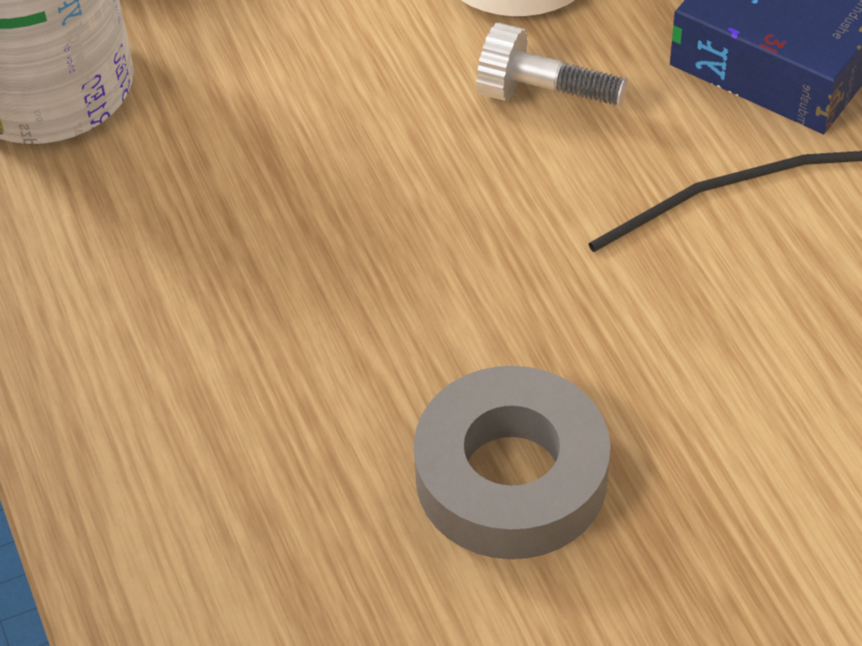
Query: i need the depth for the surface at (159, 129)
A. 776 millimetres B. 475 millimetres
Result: A. 776 millimetres
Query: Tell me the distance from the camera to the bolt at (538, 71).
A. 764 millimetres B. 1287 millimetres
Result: A. 764 millimetres
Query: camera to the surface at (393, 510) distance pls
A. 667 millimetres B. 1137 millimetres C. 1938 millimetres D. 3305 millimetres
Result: A. 667 millimetres
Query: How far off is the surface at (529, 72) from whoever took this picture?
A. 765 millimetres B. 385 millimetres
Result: A. 765 millimetres
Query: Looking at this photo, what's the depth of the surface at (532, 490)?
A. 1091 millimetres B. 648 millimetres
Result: B. 648 millimetres
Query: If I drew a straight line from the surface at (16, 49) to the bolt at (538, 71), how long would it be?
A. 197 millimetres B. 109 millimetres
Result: A. 197 millimetres
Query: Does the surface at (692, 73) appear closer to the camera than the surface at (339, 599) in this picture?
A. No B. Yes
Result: A. No
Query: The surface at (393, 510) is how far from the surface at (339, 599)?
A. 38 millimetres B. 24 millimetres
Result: A. 38 millimetres
